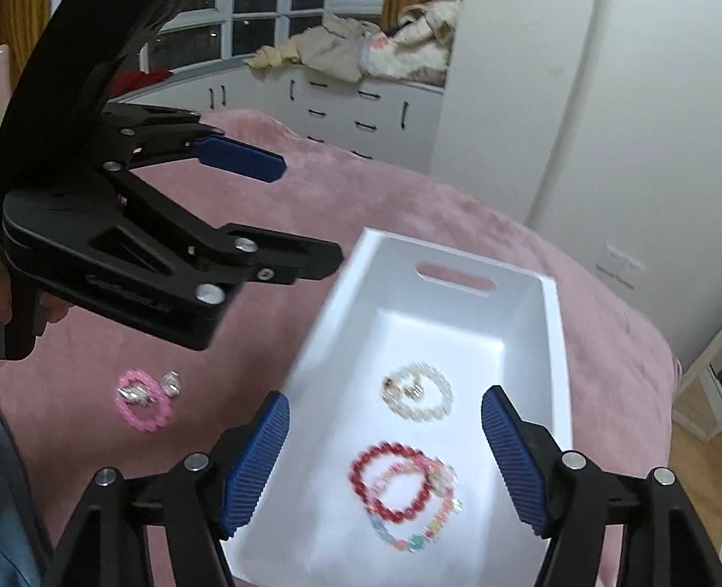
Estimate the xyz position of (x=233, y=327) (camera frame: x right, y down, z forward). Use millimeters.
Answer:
(-139, 36, 346)

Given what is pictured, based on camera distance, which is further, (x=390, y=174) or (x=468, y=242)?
(x=390, y=174)

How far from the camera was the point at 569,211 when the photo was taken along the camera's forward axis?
3.152ft

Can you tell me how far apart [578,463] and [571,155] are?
3.634 feet

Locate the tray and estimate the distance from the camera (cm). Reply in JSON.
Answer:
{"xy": [556, 323], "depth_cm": 23.7}

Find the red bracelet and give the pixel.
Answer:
(394,482)

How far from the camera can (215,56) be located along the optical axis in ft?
6.437

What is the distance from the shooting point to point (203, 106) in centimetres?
161.4

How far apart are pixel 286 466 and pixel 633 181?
1147 millimetres

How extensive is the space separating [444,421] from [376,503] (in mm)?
98

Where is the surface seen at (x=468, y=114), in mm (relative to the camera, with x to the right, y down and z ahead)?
(322, -560, 909)

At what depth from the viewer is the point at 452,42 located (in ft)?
3.446

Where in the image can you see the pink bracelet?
(143, 405)

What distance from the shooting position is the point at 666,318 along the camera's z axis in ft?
2.793

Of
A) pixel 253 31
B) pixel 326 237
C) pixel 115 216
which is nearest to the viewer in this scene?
pixel 115 216

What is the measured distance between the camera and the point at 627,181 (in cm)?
76.7

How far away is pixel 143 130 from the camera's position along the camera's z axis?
0.385 feet

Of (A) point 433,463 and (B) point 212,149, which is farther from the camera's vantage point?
(A) point 433,463

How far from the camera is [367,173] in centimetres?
58.7

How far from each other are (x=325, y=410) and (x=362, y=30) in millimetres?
2018
